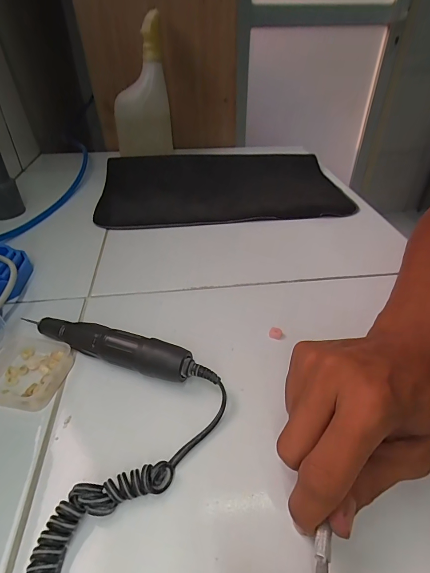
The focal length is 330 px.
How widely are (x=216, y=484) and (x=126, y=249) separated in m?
0.334

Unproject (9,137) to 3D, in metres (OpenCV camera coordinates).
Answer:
(-0.354, -0.257, 0.574)

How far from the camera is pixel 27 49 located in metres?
0.567

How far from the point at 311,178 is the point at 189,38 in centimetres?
32.6

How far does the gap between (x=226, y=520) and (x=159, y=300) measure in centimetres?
20.4

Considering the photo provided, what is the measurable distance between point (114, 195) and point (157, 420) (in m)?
0.373

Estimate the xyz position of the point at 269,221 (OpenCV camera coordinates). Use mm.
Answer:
(80, -94, 485)

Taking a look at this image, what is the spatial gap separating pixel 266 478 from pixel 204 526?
46mm

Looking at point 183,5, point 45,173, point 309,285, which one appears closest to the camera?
point 309,285

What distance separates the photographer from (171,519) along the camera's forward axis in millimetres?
195

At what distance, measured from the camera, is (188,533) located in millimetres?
190

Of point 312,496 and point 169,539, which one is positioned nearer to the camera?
point 312,496

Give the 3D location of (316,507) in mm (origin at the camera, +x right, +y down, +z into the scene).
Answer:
(49, 108, 164)

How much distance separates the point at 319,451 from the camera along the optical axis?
0.550 feet

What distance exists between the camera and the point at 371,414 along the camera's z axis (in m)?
0.169

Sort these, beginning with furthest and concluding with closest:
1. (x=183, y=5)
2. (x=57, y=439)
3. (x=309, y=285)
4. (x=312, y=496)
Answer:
(x=183, y=5), (x=309, y=285), (x=57, y=439), (x=312, y=496)

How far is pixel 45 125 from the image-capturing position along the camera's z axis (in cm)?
66.7

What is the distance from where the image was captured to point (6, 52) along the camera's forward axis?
562 millimetres

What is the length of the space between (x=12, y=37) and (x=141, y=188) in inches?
12.99

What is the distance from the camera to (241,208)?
0.491 m

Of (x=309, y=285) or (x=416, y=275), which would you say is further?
(x=309, y=285)

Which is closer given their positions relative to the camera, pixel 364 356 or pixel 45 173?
pixel 364 356

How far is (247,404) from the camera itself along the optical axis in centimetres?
25.3
